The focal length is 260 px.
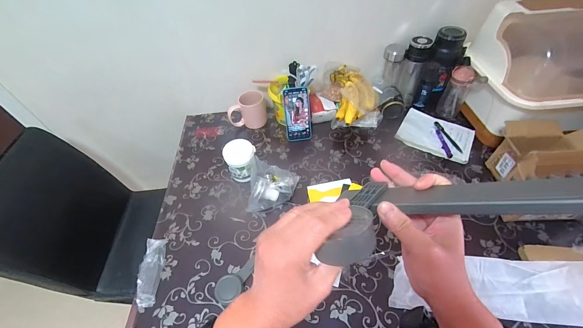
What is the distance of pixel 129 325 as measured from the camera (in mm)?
543

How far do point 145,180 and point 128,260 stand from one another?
35.3cm

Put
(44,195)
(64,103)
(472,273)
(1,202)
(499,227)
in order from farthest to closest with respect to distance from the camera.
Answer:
(64,103), (44,195), (1,202), (499,227), (472,273)

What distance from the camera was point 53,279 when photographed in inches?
30.42

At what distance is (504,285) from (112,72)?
4.352 ft

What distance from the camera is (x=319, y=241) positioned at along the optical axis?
0.677 ft

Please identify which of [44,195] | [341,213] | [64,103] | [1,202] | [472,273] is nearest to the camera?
[341,213]

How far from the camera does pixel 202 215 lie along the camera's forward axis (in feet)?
2.279

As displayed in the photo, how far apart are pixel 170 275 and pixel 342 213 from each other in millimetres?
535

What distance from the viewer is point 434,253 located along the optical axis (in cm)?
22.1

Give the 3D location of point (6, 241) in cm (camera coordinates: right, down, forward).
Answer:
(-74.3, 20.1, 67.0)

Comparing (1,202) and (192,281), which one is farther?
(1,202)

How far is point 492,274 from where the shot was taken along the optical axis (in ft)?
1.727

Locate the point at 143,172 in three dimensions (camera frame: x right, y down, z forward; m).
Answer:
(-0.661, 0.037, 1.150)

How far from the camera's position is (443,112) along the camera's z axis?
0.881m

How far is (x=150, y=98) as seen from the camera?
41.89 inches

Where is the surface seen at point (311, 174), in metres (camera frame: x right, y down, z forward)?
(0.059, 0.033, 0.762)

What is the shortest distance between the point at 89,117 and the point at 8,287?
1.197m

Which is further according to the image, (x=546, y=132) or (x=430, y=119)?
(x=430, y=119)

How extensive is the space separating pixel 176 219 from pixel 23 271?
1.462 ft

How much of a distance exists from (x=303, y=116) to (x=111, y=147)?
32.76 inches

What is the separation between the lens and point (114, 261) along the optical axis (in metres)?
0.933

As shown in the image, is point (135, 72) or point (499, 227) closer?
point (499, 227)
